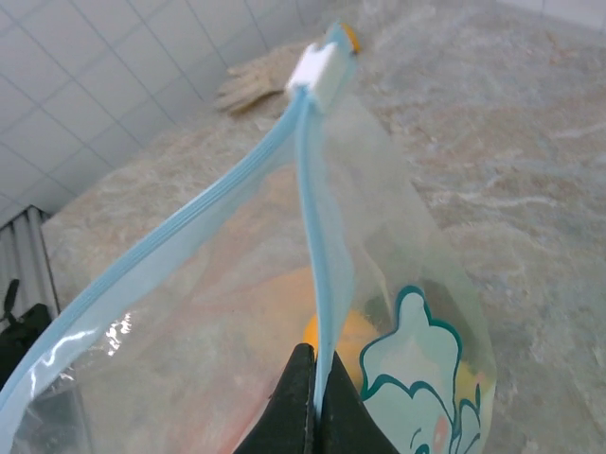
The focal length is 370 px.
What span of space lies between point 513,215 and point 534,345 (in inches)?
4.84

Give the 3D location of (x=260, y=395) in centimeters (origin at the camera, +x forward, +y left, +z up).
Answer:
(34.3, 4.2, -15.7)

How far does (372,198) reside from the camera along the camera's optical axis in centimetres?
40.0

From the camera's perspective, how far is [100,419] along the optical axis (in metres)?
0.38

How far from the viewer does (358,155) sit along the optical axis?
1.438 feet

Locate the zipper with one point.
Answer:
(322, 246)

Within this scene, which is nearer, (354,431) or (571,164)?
(354,431)

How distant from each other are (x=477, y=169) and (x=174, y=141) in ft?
1.45

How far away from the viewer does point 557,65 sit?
423 millimetres

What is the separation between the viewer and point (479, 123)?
0.42 metres

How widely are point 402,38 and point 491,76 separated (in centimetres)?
15.2

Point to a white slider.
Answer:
[317,64]

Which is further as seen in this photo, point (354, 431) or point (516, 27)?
point (516, 27)

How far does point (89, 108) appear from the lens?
1.893 feet

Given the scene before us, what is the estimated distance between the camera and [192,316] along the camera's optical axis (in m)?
0.41

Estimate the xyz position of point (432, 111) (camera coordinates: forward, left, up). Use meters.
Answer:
(0.448, -0.153, 0.142)

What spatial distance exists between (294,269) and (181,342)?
14.7cm

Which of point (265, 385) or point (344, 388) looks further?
point (265, 385)

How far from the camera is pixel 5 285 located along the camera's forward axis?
1.770 ft
